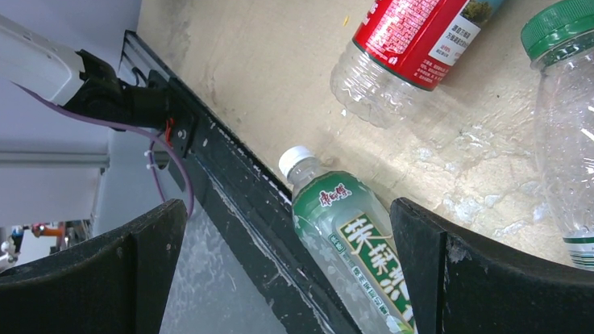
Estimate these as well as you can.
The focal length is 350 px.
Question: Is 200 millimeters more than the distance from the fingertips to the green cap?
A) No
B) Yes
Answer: B)

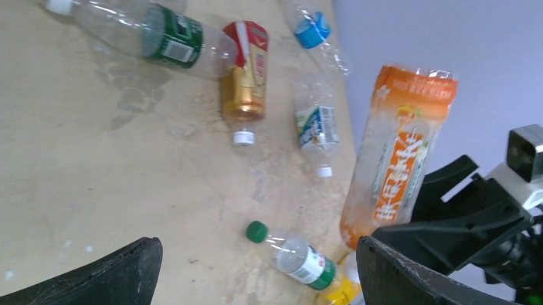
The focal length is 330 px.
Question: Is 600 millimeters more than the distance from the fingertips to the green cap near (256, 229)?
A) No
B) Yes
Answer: B)

